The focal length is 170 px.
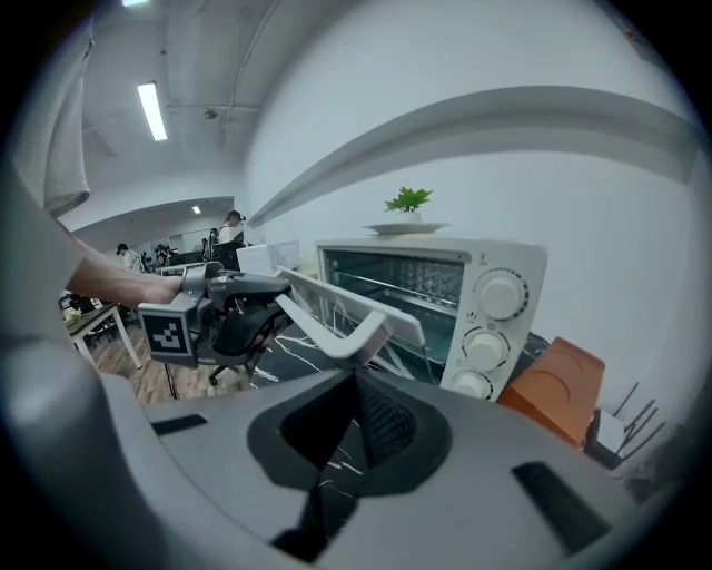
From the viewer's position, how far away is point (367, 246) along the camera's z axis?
26.7 cm

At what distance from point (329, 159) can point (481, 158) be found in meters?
0.840

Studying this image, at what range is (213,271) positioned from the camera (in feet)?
0.616

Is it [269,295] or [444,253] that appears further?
[269,295]

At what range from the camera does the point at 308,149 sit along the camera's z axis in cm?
97.9

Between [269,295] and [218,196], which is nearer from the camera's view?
[269,295]

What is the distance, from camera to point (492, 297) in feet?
0.427

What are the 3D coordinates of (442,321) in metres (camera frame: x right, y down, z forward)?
(0.202, 0.085, 0.377)

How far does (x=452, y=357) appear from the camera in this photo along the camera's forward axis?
19.2 centimetres

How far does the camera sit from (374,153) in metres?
0.792

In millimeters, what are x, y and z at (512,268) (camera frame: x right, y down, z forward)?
(142, -16, 123)

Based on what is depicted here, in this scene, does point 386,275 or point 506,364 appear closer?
point 506,364

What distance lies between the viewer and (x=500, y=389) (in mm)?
145

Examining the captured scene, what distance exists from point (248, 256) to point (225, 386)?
1063mm

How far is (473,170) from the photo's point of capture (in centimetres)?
49.8

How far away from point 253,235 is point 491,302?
4.225m

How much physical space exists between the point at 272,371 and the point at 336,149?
41.61 inches

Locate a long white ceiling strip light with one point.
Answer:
(154, 108)
